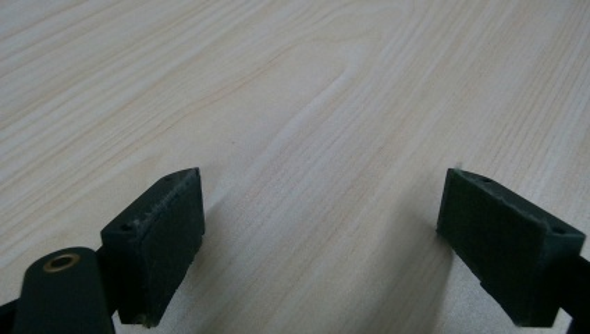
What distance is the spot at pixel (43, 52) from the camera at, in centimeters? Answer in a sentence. The spot at pixel (43, 52) has a depth from the camera of 14 centimetres.
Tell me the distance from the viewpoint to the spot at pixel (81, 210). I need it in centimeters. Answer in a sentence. The z-distance from the camera to the spot at pixel (81, 210) is 11 centimetres.
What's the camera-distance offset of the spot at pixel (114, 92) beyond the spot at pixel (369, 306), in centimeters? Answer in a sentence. Along the optical axis, the spot at pixel (114, 92) lies beyond the spot at pixel (369, 306) by 4 centimetres.
